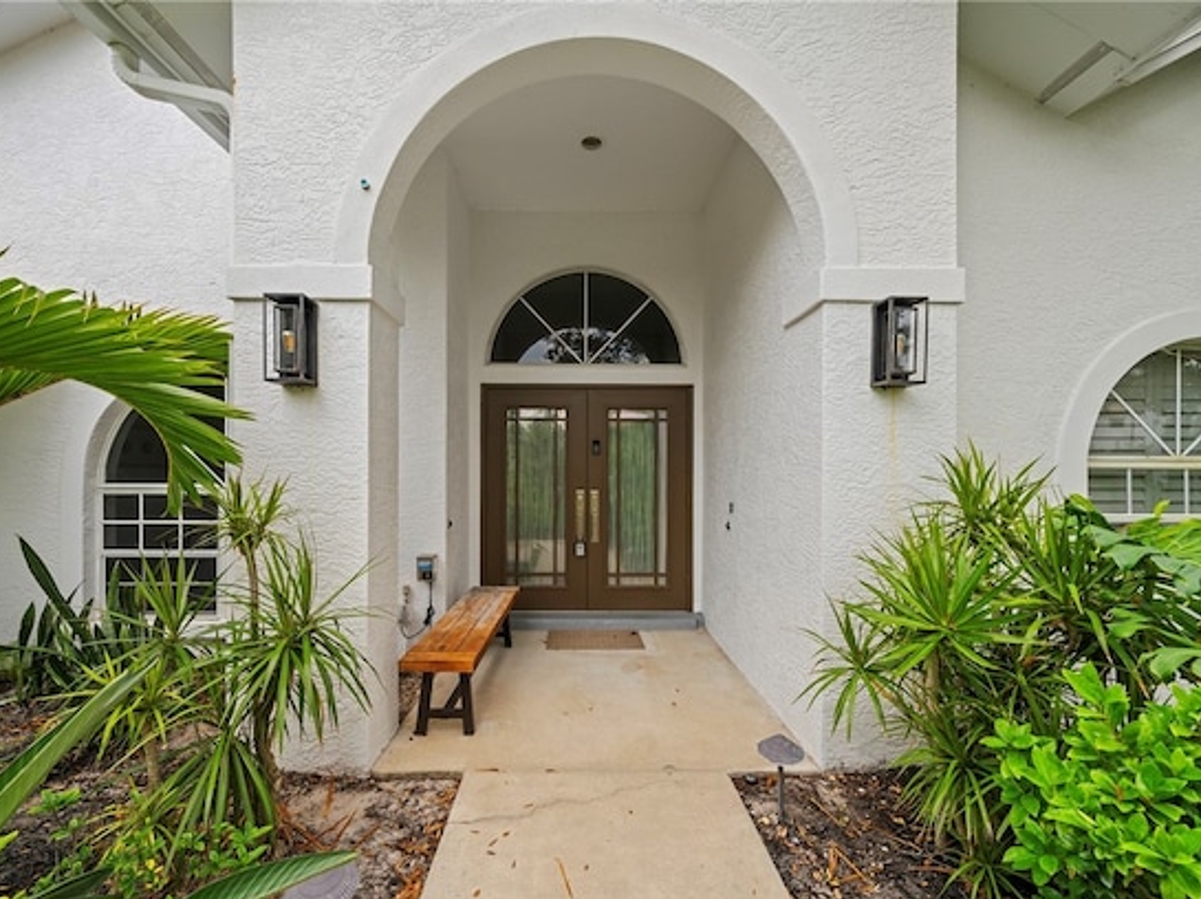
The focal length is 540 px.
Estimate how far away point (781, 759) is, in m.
2.460
